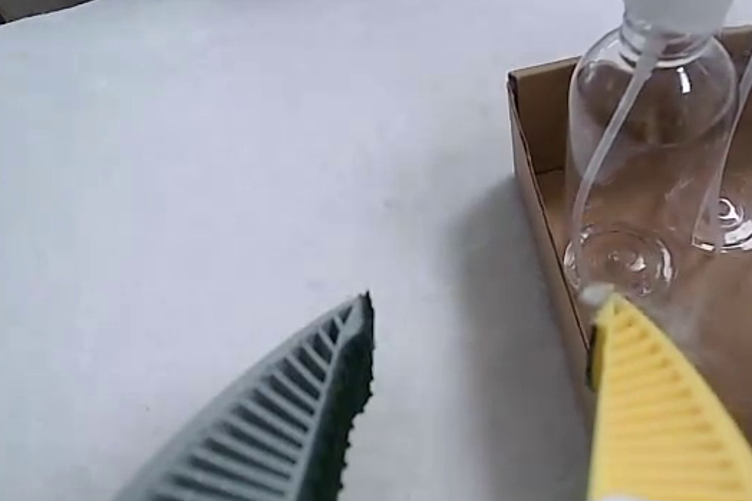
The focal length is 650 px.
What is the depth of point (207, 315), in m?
0.246
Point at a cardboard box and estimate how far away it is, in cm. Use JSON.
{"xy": [538, 89], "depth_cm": 23.5}
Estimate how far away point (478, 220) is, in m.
0.256
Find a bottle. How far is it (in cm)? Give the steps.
Location: (653, 112)
Edge pixels: (581, 60), (734, 90)
Span in the image = √((734 − 581)² + (90 − 60)²) = 156 px
Physical span ≈ 4.1 cm
Distance = focal length × physical span / span in the image = 650 × 4.1 / 156 = 17.1 cm
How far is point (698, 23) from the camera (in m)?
0.156
